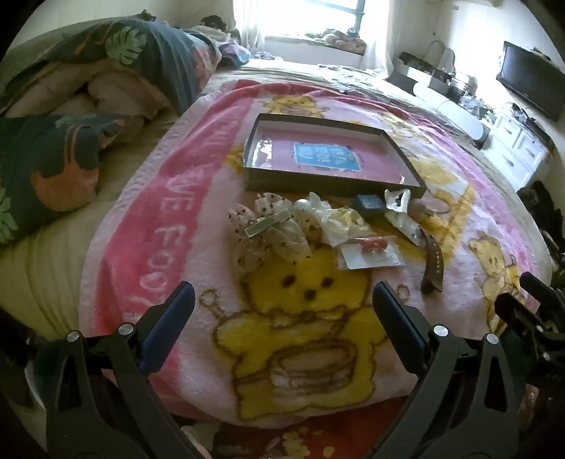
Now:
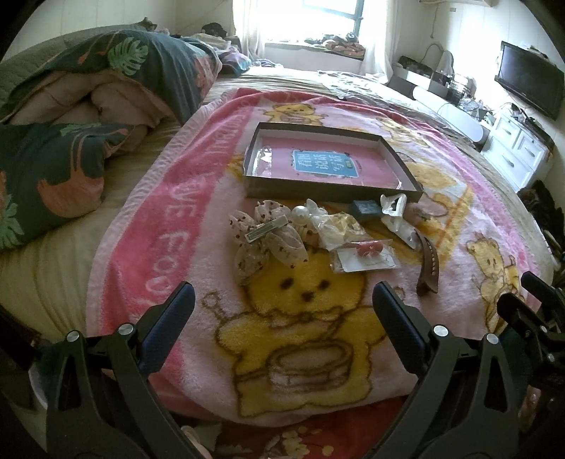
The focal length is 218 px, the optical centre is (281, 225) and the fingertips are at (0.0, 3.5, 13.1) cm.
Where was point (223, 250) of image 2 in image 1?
[222, 244]
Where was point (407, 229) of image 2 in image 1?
[411, 225]
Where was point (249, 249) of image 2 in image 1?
[249, 244]
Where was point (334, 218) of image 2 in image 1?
[338, 212]
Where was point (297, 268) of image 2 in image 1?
[300, 264]
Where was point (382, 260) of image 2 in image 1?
[386, 257]
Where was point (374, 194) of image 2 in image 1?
[377, 189]
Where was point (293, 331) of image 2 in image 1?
[295, 331]
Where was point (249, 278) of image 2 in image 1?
[249, 275]
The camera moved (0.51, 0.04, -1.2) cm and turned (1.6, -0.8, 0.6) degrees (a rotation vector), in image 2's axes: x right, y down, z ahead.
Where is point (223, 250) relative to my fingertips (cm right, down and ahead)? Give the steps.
Match in image 1: (222, 244)
Lens distortion: small
Without the rotation = (222, 244) rotated by (-1.6, 0.8, -0.6) degrees = (225, 251)
Shift in x = 225 − 223 = 2 px, too small to triangulate
Estimated depth ≈ 25.1 cm
Right of the camera ≈ -6.9 cm
Down from the camera ≈ 2.9 cm
From the fingertips = (right, down, depth) − fingertips = (-6.9, 2.9, 25.1) − (0.0, 3.5, 13.1) = (-6.9, -0.6, 12.0) cm
Would the fingertips close on that exact spot? no
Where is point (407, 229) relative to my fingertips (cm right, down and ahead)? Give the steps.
Match in image 1: (411, 225)
Lens distortion: too large to triangulate
Estimated depth ≈ 28.7 cm
Right of the camera ≈ 18.8 cm
Down from the camera ≈ 0.6 cm
From the fingertips = (right, down, depth) − fingertips = (18.8, 0.6, 28.7) − (0.0, 3.5, 13.1) = (18.8, -2.9, 15.6) cm
Would the fingertips close on that exact spot? no
